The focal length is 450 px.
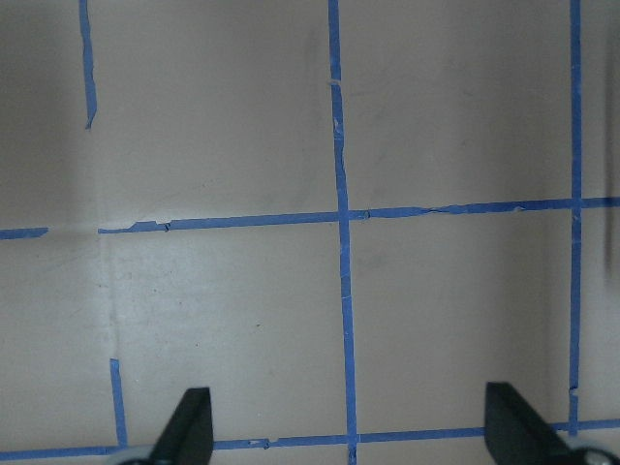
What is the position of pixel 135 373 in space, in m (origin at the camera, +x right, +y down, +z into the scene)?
(-0.185, 0.148, 0.472)

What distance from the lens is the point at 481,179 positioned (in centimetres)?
45.3

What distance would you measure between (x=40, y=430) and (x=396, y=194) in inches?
17.80

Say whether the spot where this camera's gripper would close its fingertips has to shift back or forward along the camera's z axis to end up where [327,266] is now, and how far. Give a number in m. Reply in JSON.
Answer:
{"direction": "forward", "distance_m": 0.302}

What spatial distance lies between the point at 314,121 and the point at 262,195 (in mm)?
90

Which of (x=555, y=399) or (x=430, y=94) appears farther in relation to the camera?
(x=555, y=399)

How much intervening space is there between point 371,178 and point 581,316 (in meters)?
0.263

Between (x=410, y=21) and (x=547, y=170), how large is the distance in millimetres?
201

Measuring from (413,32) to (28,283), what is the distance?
0.462 meters

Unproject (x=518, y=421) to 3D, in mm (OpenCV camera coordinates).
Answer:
(56, 51, 121)

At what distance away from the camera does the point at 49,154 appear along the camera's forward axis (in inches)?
17.65

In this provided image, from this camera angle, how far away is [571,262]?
46.2 centimetres

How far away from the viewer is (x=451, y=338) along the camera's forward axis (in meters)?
0.470

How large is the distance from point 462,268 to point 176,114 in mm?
327

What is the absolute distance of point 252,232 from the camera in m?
0.458

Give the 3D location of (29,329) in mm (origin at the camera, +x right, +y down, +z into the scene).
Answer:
(-294, 101, 467)

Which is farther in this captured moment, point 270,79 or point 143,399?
point 143,399

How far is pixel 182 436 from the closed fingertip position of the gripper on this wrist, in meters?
0.063

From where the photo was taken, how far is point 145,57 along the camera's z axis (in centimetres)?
43.9

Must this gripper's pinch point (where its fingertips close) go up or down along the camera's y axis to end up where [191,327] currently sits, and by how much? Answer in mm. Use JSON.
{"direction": "down", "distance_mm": 41}

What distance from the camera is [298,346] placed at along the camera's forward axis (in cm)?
47.0

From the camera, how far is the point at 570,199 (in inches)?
17.94

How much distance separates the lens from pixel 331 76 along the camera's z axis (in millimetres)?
442

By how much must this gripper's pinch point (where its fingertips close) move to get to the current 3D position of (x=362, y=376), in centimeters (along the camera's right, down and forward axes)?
(4.2, 9.4, 31.4)
